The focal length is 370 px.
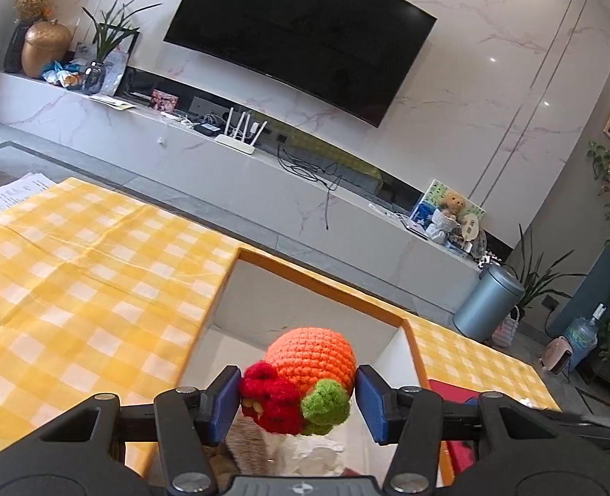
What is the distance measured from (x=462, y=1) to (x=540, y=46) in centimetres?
51.0

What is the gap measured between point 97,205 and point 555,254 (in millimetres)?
2477

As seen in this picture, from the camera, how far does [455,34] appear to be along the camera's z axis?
5.147ft

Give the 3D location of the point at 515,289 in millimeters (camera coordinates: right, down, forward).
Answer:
(1043, 179, 1636)

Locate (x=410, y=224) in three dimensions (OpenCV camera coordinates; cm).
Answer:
(53.6, -12.6, 185.7)

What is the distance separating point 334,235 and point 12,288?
59.94 inches

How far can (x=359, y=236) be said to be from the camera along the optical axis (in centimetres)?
175.9

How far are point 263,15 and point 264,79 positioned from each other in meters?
0.332

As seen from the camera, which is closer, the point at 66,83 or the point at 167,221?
the point at 167,221

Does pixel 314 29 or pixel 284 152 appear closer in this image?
pixel 314 29

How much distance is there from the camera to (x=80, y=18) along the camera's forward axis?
1.494 metres

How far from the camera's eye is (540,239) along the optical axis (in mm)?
2007

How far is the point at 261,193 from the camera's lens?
5.529 feet

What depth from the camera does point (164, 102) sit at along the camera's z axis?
1734 mm

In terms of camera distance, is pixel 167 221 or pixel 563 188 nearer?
pixel 167 221

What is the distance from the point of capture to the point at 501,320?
1722 mm

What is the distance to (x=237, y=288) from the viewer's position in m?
0.400
